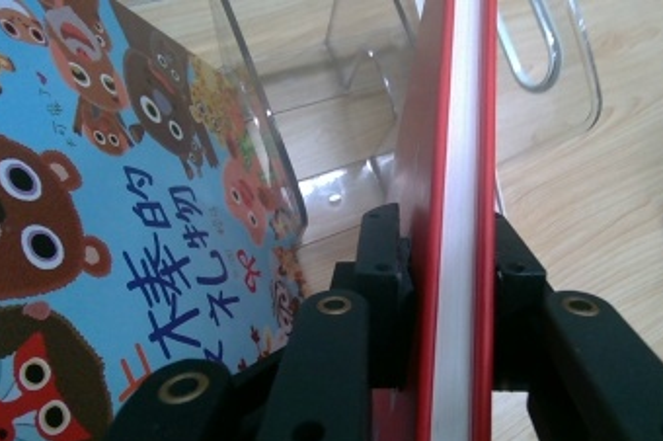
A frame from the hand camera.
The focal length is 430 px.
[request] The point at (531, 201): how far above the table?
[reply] 0 mm
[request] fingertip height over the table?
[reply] 210 mm
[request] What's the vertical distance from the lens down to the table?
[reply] 315 mm
